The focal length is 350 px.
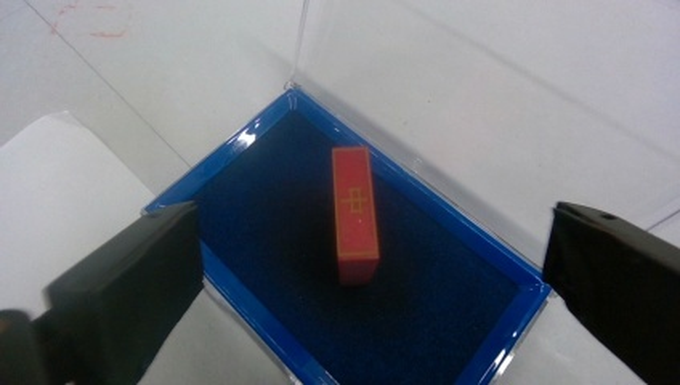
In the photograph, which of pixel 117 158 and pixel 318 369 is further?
pixel 117 158

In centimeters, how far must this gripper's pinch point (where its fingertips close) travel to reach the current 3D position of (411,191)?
3.3

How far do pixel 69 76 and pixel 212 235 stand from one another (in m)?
0.136

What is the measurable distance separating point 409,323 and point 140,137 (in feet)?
0.492

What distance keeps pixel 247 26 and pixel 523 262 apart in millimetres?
185

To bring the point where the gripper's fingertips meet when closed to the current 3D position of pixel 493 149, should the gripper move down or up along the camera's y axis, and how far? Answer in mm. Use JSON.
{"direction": "up", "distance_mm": 26}

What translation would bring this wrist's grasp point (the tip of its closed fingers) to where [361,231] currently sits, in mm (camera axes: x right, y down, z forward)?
(-3, 4, -23)

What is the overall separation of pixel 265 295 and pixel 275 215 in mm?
30

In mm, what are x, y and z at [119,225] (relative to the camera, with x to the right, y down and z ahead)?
(-96, 15, 151)

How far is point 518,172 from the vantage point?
0.523ft

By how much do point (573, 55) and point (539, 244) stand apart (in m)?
0.113

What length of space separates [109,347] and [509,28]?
0.741 ft

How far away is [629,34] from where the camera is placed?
193 millimetres

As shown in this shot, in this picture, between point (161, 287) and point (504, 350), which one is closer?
point (161, 287)

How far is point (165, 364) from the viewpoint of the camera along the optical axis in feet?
0.422

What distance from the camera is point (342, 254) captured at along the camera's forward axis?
0.087 meters

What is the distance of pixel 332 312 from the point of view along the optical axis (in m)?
0.121

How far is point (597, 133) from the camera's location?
16.7cm

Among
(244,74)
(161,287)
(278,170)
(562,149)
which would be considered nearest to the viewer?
(161,287)

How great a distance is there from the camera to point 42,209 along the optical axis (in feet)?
0.506

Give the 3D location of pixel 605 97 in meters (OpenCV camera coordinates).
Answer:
(0.135, -0.048, 0.176)

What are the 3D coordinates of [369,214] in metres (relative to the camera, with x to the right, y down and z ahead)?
(0.008, 0.006, 0.091)

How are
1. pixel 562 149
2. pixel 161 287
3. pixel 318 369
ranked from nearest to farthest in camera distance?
pixel 161 287
pixel 318 369
pixel 562 149

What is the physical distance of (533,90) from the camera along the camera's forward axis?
17.8cm

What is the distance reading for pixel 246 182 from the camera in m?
0.142

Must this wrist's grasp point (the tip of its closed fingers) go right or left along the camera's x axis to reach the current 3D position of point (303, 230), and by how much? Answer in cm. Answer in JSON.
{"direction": "left", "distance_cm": 2.2}

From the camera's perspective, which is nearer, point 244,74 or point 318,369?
point 318,369
